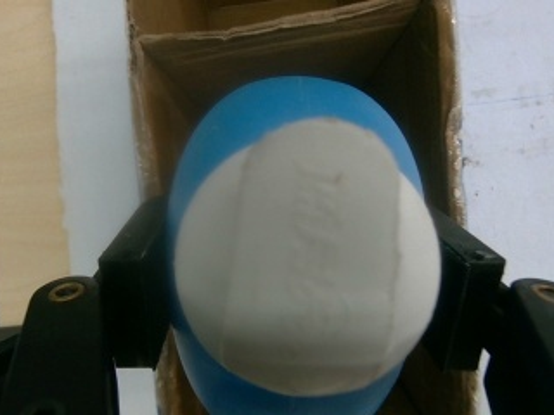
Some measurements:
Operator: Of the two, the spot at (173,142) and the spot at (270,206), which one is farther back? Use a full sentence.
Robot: For the spot at (173,142) versus the spot at (270,206), the deeper object is the spot at (173,142).
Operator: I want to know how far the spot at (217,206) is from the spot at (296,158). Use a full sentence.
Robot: The estimated distance from the spot at (296,158) to the spot at (217,206) is 1.6 cm.
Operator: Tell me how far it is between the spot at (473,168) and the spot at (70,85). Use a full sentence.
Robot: From the spot at (473,168) to the spot at (70,85) it is 31.7 cm.
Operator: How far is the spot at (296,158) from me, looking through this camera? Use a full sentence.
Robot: Looking through the camera, the spot at (296,158) is about 6.5 cm away.
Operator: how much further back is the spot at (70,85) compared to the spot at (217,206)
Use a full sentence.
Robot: The spot at (70,85) is farther from the camera than the spot at (217,206) by 22.6 cm.
